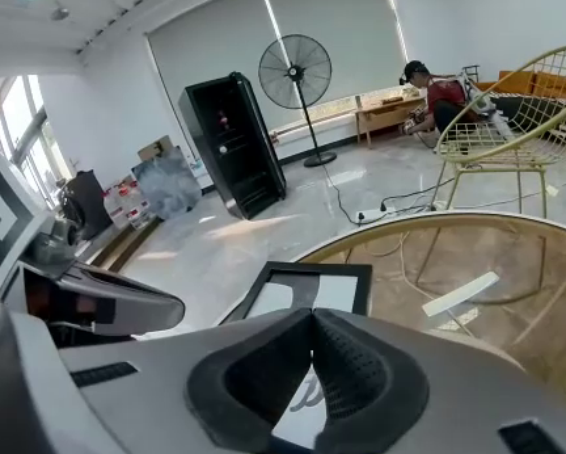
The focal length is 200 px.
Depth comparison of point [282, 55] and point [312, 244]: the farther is point [282, 55].
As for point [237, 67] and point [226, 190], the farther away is point [237, 67].
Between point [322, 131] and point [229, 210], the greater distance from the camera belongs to point [322, 131].
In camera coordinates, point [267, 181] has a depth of 5.4 feet.
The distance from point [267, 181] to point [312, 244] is 2.7 feet.
